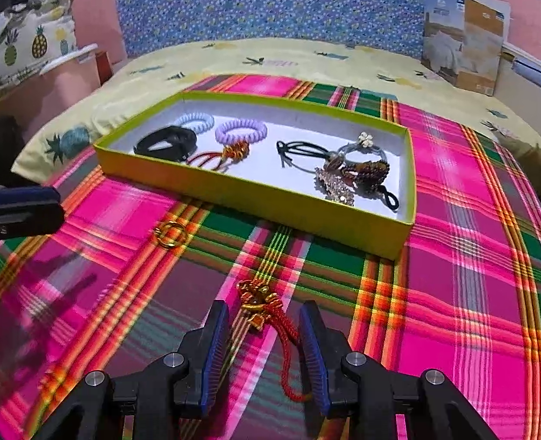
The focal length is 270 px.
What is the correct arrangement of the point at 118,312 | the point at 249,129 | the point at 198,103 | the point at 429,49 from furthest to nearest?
the point at 429,49
the point at 198,103
the point at 249,129
the point at 118,312

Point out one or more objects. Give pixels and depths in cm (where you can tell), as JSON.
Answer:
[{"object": "small gold ring", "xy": [172, 235]}, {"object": "red knot charm", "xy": [257, 298], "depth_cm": 13.8}, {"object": "plaid-covered round table", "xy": [480, 254], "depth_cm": 16.4}, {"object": "yellow-green tray", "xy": [264, 202], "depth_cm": 17.2}]

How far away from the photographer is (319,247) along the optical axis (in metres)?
0.17

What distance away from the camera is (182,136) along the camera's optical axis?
24.7cm

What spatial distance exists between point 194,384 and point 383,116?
1.233 ft

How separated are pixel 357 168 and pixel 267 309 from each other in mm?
136

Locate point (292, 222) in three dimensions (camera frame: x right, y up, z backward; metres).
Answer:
(0.015, -0.001, -0.174)

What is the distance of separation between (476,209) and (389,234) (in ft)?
0.46

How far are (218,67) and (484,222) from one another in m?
0.91

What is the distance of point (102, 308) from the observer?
133mm

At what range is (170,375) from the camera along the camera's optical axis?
6.6cm

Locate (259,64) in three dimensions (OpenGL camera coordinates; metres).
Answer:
(-0.035, 0.557, -0.841)

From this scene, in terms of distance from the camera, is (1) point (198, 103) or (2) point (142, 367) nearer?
(2) point (142, 367)

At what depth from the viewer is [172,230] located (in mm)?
179

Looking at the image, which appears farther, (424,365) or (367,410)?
(424,365)

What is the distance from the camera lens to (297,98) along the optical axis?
1.186 ft

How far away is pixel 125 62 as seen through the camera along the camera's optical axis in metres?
1.18

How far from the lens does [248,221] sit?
0.18 meters
